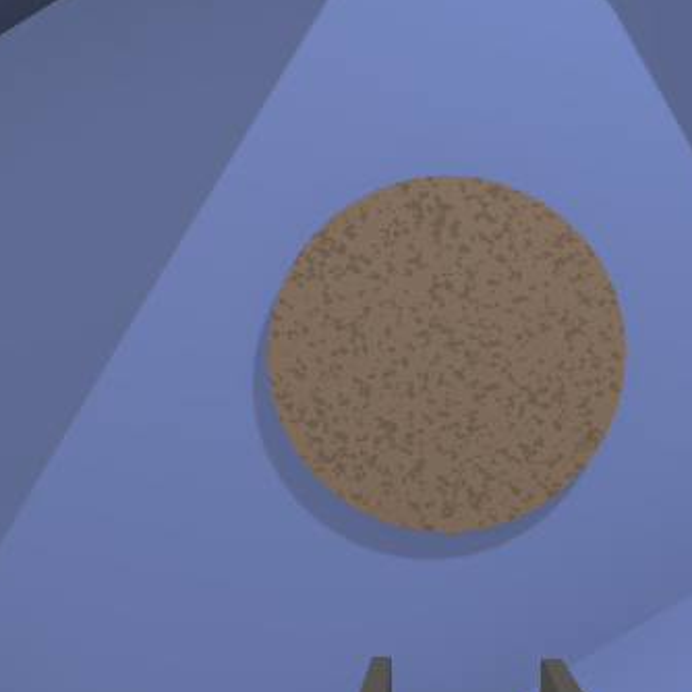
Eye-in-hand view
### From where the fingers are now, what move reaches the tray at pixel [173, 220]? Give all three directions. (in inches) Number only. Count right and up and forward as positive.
(-2.8, +3.8, +1.5)

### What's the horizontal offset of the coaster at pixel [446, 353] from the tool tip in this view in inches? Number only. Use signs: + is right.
-0.1

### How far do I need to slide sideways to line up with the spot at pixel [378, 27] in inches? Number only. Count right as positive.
-0.8

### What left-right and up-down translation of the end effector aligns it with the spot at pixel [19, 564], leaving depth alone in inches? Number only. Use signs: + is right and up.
(-4.4, +0.4)

